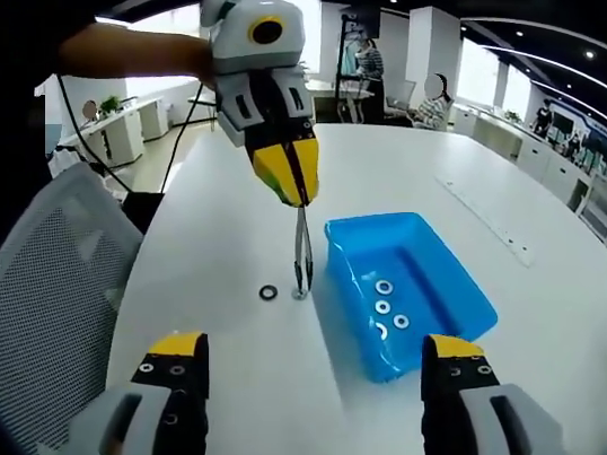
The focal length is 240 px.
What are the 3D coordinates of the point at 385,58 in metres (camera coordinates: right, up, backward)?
(1.383, 2.992, -3.242)

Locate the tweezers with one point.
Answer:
(301, 251)

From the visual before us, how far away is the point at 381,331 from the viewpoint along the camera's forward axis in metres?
0.20

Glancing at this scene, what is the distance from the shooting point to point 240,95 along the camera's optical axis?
0.541 ft

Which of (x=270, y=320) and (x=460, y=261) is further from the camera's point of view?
(x=460, y=261)

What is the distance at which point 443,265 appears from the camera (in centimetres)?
22.0

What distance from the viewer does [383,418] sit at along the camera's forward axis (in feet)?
0.45

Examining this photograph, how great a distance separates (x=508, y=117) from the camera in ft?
11.04

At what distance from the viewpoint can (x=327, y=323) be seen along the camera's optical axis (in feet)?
0.70

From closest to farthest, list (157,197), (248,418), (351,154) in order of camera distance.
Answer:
1. (248,418)
2. (351,154)
3. (157,197)

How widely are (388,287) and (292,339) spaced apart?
116 millimetres

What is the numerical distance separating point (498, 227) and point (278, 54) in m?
0.45

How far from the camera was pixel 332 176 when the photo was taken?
457 mm

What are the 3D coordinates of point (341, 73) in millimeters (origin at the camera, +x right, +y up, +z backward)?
(285, 1234, -1614)

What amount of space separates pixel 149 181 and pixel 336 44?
11.848 ft

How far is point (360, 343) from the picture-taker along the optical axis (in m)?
0.19

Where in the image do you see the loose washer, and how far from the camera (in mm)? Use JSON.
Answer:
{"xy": [267, 291], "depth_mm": 243}

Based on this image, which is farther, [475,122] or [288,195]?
[475,122]

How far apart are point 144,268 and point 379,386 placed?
0.30 m
